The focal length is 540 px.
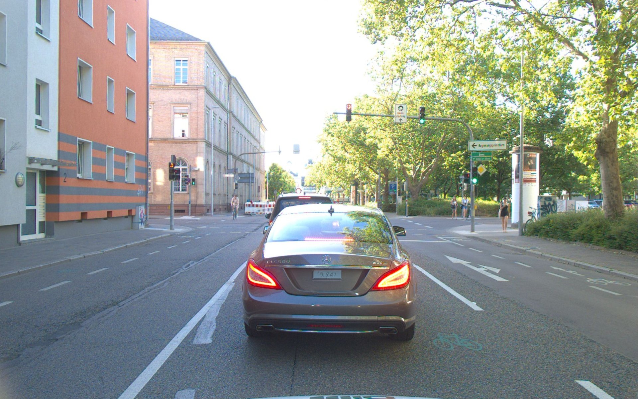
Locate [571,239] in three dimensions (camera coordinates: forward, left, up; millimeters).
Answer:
(18627, -8572, -1436)

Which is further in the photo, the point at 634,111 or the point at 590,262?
the point at 634,111

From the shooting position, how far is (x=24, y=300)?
831 cm

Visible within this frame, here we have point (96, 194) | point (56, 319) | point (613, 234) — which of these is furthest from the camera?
point (96, 194)

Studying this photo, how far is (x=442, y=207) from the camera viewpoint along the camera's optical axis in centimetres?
4960

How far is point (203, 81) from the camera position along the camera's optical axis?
44.2m

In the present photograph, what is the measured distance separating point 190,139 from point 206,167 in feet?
8.59

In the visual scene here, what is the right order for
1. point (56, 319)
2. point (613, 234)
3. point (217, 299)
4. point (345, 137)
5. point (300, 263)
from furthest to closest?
1. point (345, 137)
2. point (613, 234)
3. point (217, 299)
4. point (56, 319)
5. point (300, 263)

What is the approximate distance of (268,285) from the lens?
5.04 m

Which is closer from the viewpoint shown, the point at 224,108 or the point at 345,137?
the point at 224,108

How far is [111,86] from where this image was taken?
22.7 metres

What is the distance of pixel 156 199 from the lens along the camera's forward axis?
44.0 m

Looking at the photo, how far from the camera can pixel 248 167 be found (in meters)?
71.4

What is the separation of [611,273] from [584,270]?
0.60 meters

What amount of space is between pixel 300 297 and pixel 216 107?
4683 cm

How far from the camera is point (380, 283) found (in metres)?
4.78

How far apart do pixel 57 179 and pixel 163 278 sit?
9.38 m

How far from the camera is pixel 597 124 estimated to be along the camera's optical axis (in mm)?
20391

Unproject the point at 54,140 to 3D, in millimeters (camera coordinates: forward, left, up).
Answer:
(17479, 8795, 1718)

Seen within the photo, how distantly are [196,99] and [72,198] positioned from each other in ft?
87.4

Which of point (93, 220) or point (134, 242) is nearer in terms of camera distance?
point (134, 242)

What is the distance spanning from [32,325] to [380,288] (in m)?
4.62

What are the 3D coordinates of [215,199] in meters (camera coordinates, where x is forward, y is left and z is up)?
(49.47, 10.01, -0.30)
